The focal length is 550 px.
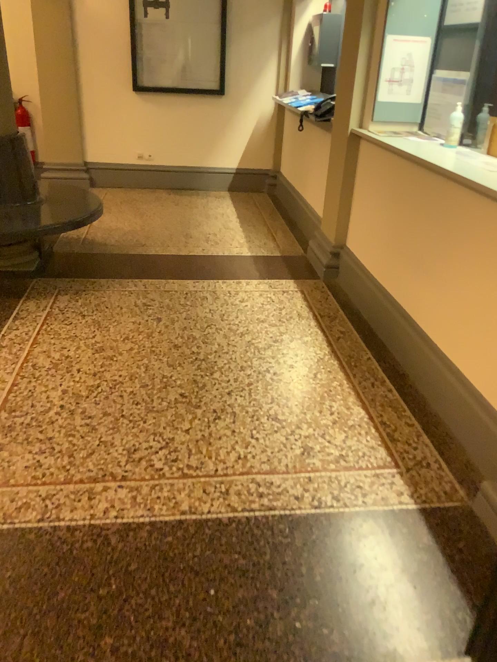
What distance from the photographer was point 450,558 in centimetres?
169

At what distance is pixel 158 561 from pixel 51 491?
0.49m

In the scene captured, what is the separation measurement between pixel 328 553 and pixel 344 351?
134cm

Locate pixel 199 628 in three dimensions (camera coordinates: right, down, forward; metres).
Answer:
(-0.13, 0.81, 1.45)

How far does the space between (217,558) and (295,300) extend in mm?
2071

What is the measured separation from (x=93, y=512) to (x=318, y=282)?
2.44 meters

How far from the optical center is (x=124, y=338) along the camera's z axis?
2.93 m

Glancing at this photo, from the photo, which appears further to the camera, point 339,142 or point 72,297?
point 339,142

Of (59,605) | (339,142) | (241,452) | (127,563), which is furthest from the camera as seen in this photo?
(339,142)

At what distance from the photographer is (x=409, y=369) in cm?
264

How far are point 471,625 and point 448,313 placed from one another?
133cm

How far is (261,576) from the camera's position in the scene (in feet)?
5.29

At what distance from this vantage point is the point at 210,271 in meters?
3.90

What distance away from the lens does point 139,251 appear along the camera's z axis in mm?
4188

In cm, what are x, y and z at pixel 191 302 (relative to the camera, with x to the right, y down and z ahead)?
(-35, -13, 340)

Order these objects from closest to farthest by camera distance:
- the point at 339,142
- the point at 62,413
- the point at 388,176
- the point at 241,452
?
the point at 241,452, the point at 62,413, the point at 388,176, the point at 339,142

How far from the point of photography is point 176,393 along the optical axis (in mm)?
2482

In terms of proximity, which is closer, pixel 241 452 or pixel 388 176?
pixel 241 452

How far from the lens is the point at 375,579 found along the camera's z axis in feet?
5.31

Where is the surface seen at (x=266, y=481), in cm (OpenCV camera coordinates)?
(7, 57, 198)

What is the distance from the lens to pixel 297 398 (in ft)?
8.16

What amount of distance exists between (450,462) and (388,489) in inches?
13.6

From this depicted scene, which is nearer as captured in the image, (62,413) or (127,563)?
(127,563)
